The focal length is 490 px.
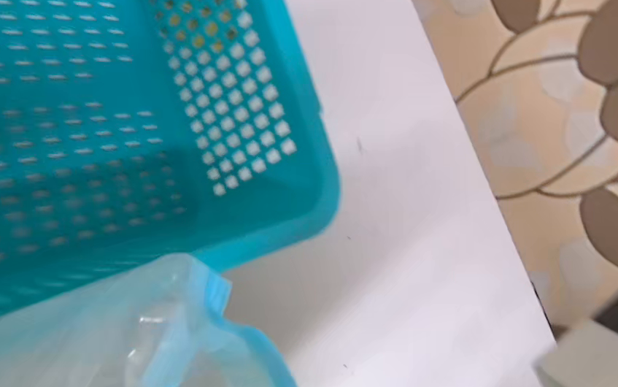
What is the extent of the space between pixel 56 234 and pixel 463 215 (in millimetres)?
381

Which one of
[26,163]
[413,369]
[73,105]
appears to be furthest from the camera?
[413,369]

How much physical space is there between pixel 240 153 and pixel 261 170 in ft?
0.06

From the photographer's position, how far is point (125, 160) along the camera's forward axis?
32.4 cm

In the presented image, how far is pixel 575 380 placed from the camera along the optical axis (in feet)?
0.40

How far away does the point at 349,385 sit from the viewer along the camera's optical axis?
0.37 m

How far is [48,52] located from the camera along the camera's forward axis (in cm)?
31.8

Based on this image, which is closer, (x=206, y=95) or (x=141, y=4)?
(x=206, y=95)

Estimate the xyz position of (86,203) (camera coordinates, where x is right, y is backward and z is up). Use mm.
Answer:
(-132, -302, -7)

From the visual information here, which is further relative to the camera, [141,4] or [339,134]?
[339,134]

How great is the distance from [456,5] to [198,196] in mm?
426

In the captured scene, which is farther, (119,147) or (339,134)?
(339,134)

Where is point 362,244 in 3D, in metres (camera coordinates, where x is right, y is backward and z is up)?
(0.048, -0.419, -0.043)

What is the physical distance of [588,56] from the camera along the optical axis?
521 millimetres

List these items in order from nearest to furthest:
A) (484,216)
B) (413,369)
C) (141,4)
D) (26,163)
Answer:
1. (26,163)
2. (141,4)
3. (413,369)
4. (484,216)

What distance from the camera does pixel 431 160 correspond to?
0.51 metres

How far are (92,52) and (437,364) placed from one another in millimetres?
356

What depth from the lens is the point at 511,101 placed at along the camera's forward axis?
1.944 feet

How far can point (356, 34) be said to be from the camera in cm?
49.0

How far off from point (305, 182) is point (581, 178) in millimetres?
419

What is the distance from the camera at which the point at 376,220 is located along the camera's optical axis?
43.6cm

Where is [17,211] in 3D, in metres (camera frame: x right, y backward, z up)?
(-0.160, -0.280, -0.011)

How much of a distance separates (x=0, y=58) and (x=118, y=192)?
93 millimetres
